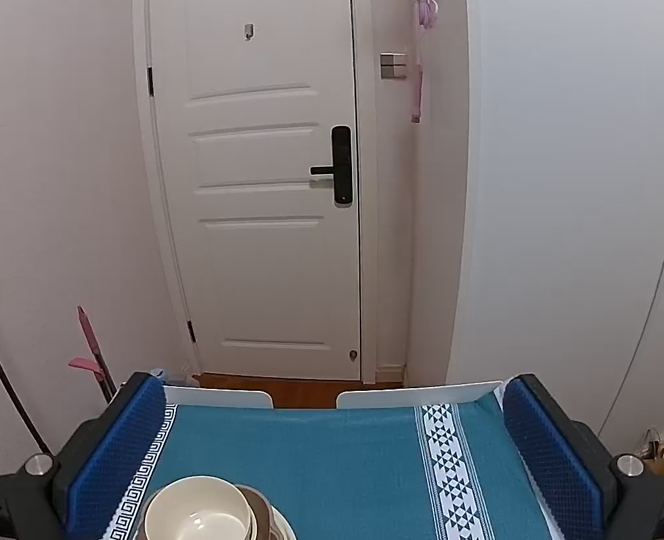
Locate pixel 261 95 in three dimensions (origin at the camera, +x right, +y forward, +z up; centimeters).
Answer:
(-25.0, 132.3, 61.5)

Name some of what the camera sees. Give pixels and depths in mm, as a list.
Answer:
- teal cloth (343,458): 534 mm

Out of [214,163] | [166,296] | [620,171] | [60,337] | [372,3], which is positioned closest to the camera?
[620,171]

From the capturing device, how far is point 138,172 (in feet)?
4.686

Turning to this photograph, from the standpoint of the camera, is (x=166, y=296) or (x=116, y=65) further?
(x=166, y=296)

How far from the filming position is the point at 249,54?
1.258 m

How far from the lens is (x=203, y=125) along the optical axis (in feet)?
4.549

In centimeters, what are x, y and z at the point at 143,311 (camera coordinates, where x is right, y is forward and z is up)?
(-76.2, 151.1, -16.9)

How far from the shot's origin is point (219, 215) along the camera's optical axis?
1545 mm

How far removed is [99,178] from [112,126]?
204mm

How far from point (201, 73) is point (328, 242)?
80.5 cm

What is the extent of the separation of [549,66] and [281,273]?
129.0 centimetres

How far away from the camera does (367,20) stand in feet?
3.872

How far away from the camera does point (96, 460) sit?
0.247 ft

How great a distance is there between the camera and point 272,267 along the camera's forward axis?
1628mm

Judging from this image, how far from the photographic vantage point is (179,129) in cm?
139.4

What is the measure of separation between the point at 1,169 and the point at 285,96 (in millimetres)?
953

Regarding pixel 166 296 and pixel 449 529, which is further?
pixel 166 296
